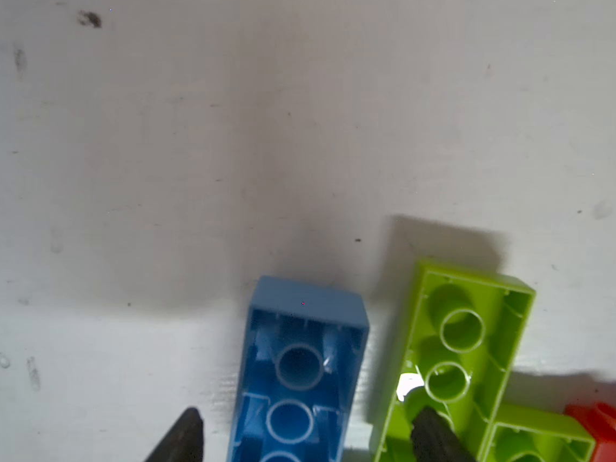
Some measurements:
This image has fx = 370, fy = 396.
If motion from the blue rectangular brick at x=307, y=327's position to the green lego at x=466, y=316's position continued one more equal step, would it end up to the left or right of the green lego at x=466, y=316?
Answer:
right
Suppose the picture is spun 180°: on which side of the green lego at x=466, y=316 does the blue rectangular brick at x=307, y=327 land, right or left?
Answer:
right
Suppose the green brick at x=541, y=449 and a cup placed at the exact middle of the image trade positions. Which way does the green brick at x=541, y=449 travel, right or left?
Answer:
left
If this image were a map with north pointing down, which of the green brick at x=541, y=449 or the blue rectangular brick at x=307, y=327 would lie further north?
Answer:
the green brick
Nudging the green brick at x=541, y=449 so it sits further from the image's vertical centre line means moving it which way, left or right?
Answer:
right
